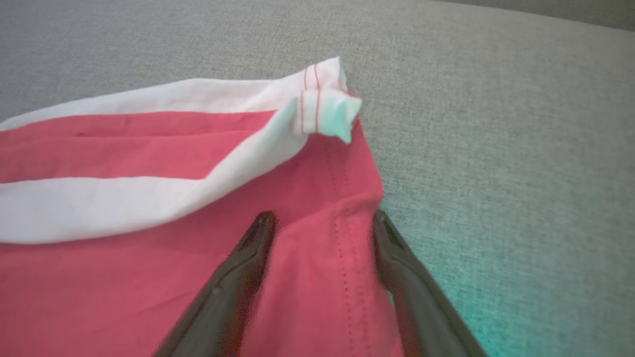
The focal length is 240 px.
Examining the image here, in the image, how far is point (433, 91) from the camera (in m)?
0.110

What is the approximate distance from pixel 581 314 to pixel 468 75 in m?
0.104

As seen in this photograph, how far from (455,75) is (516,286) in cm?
9.3

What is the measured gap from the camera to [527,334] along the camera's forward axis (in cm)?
7.7

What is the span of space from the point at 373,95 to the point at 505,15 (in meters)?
0.093

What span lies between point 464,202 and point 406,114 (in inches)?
1.76

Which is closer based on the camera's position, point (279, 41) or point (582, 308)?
point (582, 308)

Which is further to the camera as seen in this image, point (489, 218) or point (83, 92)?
point (83, 92)

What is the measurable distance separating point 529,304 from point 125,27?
267 mm

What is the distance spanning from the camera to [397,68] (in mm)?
117

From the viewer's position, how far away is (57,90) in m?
0.145

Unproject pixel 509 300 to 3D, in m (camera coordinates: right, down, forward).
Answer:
(0.065, 0.035, 0.080)

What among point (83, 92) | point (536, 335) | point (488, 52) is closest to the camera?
point (536, 335)

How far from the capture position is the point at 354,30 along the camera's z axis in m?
0.130

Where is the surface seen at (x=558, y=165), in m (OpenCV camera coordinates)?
(0.095, -0.013, 0.093)

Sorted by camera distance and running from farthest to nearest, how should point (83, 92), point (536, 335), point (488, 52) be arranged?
point (83, 92), point (488, 52), point (536, 335)

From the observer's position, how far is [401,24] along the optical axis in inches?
5.07

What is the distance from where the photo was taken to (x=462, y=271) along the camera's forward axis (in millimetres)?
85

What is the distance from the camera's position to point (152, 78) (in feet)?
0.443

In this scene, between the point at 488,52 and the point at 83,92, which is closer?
the point at 488,52

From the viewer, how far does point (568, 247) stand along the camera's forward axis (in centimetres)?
8.3

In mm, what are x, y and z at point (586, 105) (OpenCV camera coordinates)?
(118, -41, 101)
